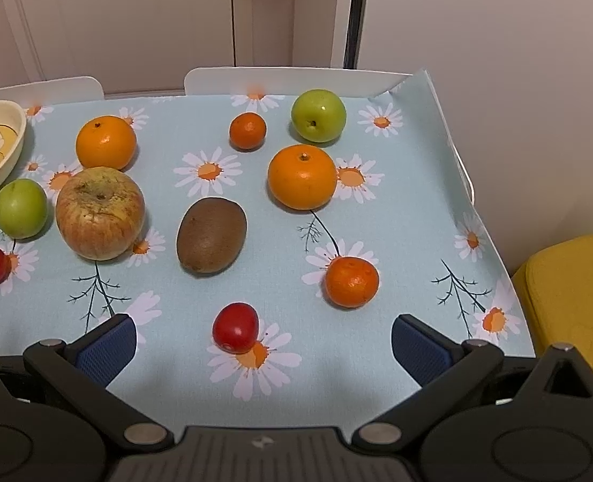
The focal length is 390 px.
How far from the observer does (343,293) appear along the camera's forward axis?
0.905 feet

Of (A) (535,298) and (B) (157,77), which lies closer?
(A) (535,298)

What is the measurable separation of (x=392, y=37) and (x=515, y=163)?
36.1 centimetres

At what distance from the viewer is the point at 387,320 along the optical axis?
0.289 meters

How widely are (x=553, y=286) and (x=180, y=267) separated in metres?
0.765

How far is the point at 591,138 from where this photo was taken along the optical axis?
23.71 inches

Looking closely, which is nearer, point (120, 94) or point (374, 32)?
point (374, 32)

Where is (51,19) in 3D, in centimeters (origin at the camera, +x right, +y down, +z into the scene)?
(-84.9, -78.0, 105.1)

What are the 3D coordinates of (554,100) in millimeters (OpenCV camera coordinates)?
(439, -225, 537)

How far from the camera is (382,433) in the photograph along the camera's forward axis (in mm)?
60

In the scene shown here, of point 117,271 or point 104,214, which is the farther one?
point 117,271

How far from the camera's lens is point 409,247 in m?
0.331

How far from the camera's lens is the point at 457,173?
34.0 centimetres

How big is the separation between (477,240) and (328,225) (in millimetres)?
131

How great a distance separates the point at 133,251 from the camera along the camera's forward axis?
1.011 ft

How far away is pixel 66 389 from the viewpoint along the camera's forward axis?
0.214 ft

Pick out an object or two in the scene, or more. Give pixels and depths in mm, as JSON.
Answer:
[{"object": "yellow stool", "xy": [587, 311], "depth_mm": 680}, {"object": "big apple", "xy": [100, 212], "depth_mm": 260}, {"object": "kiwi", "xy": [211, 234], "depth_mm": 283}]

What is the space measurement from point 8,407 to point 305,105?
1.190 ft
